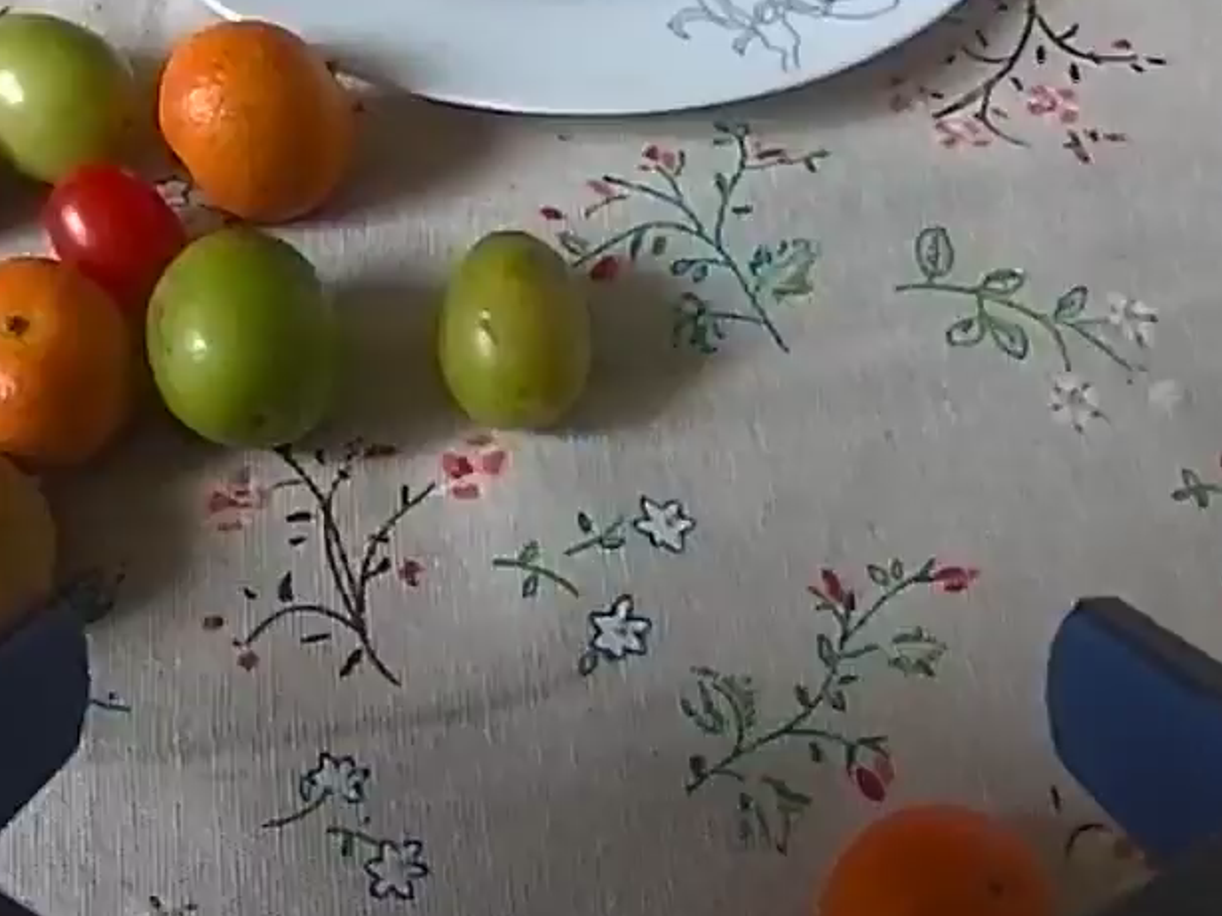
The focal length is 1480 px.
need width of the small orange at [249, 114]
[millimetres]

28

